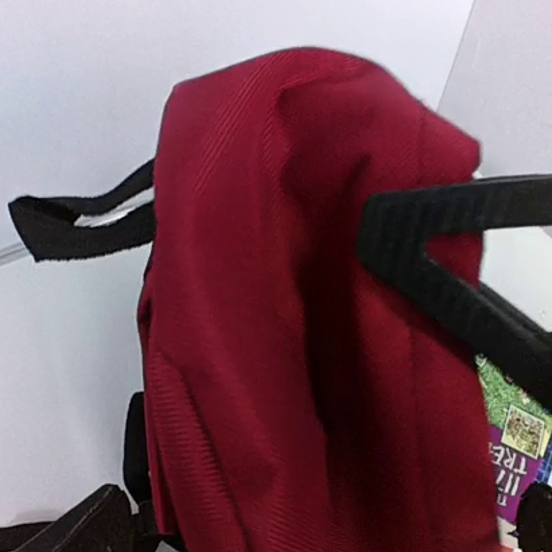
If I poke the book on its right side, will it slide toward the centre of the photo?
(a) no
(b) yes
b
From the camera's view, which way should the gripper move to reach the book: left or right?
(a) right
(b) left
a
